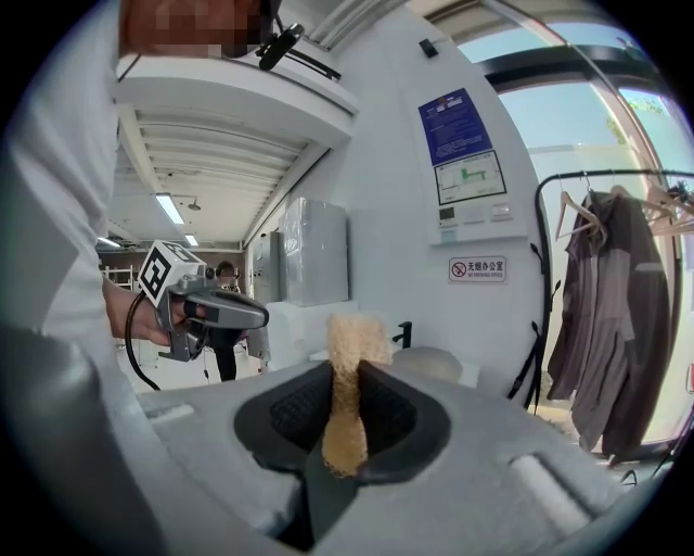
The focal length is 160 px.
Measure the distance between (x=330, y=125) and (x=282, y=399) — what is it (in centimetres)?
158.4

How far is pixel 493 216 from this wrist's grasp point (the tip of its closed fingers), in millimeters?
764

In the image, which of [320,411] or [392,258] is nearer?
[320,411]

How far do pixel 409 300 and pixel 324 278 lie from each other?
1.740 ft

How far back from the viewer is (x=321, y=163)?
1526 millimetres

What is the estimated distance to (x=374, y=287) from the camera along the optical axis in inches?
40.57

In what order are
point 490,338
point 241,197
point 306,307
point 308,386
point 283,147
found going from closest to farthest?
point 308,386
point 490,338
point 306,307
point 283,147
point 241,197

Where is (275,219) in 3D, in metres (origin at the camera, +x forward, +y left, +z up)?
(2.613, 1.228, 0.991)

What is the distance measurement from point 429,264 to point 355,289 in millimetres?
552

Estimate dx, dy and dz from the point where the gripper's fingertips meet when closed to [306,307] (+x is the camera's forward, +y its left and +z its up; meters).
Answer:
(0.781, 0.220, -0.117)

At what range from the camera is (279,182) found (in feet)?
7.22

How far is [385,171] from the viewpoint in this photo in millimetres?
935

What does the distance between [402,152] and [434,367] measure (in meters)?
1.17

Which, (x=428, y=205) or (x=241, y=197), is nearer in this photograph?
(x=428, y=205)

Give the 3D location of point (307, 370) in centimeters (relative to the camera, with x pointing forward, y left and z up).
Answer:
(8.6, 2.3, -5.4)

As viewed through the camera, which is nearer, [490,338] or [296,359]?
[490,338]

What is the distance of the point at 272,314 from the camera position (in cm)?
98.3

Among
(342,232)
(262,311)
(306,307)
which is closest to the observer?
(262,311)

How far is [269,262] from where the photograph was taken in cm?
125.3

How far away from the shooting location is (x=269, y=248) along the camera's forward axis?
4.100 feet

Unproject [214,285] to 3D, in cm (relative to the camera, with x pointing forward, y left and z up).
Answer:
(21.5, 20.8, -1.2)

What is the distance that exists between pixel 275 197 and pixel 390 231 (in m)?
2.19

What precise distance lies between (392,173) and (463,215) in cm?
54.0

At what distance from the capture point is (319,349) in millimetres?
886

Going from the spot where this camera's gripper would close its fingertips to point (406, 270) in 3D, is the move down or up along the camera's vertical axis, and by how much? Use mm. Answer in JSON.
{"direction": "up", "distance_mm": 88}

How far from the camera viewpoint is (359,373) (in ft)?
0.31

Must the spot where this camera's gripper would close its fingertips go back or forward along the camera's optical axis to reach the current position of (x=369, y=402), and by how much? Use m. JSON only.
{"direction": "back", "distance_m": 0.021}
